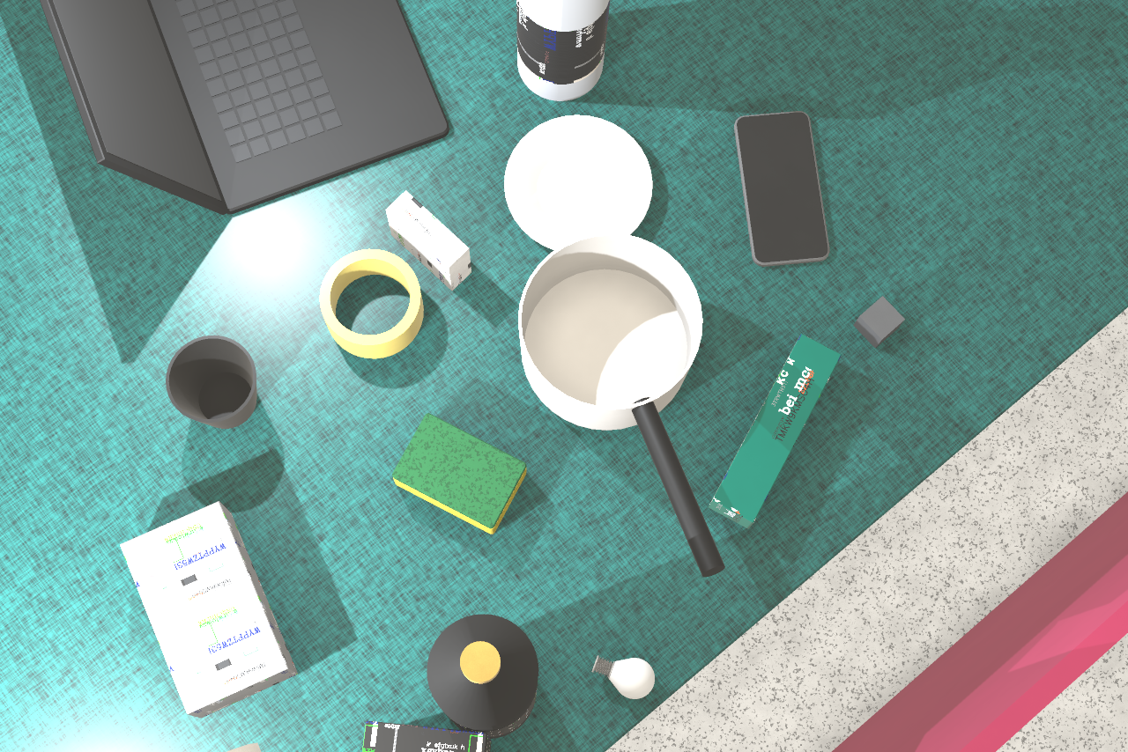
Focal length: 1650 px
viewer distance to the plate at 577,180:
1.64 m.
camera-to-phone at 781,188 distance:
1.64 m.
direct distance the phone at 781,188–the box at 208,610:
0.69 m.
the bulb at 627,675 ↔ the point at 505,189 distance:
0.49 m.
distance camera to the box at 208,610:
1.47 m.
